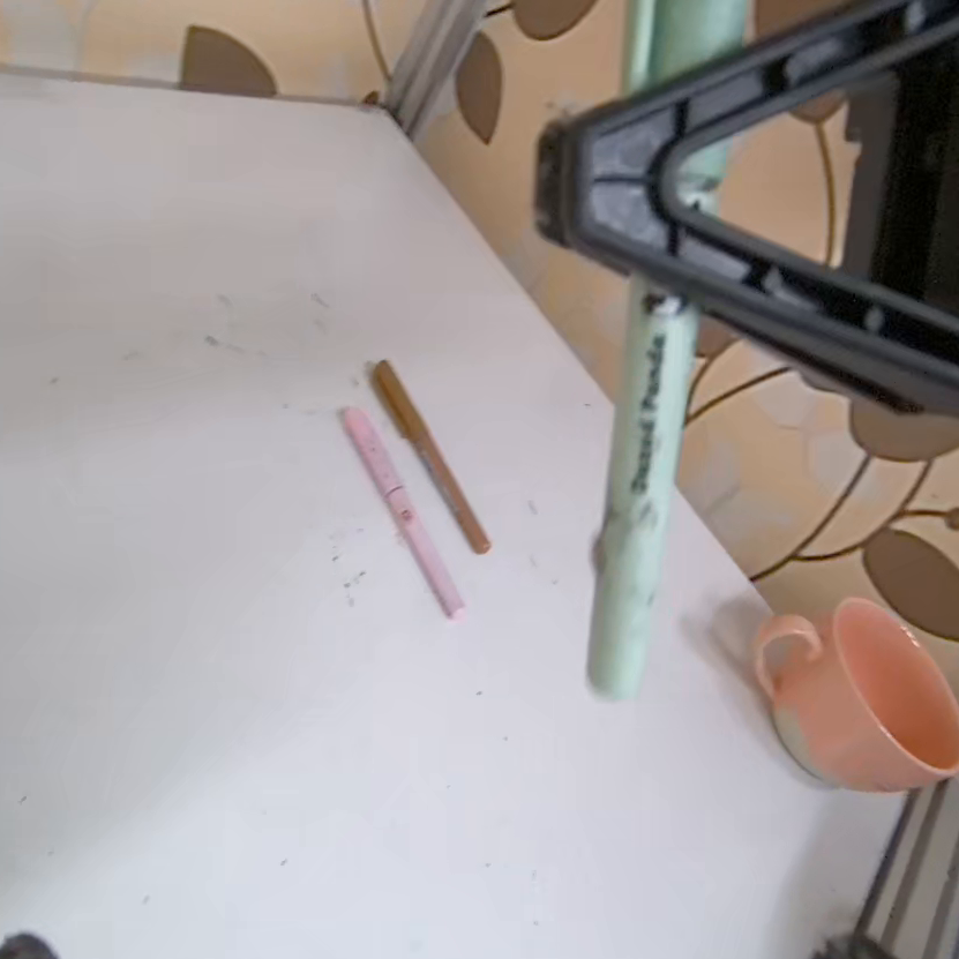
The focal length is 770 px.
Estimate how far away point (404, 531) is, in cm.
45.3
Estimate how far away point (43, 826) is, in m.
0.283
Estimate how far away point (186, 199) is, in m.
0.512
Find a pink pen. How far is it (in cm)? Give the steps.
Position in the image: (358, 419)
Opposite edges: (349, 407), (459, 614)
Apparent span = sqrt((459 - 349)**2 + (614 - 407)**2) = 234 px
True span ~ 14.0 cm
Distance from the camera = focal length * true span / apparent span = 770 * 14.0 / 234 = 46.1 cm
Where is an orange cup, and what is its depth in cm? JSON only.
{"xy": [866, 712], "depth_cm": 46.8}
